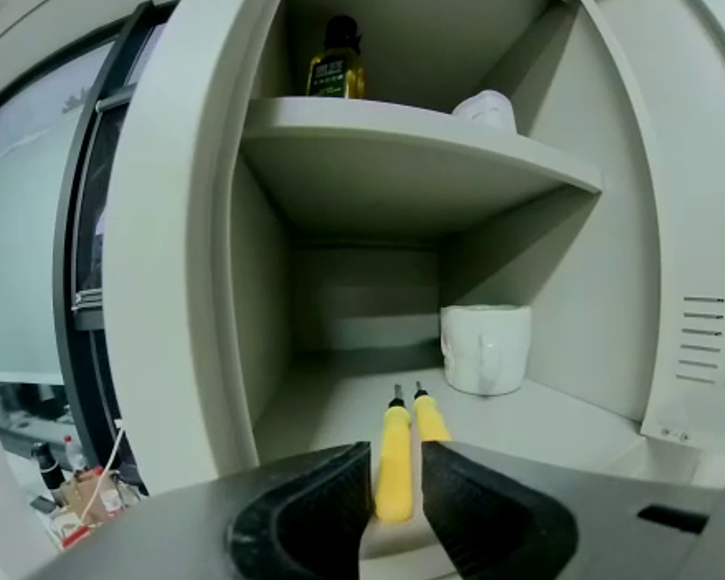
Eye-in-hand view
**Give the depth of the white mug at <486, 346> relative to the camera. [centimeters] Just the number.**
21.3

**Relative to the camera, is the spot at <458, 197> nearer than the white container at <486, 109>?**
No

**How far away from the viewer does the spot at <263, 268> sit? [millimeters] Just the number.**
259

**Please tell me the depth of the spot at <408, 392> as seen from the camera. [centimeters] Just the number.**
24.9

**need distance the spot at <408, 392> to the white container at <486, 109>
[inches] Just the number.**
11.5

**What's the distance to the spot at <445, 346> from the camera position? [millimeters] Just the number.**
256

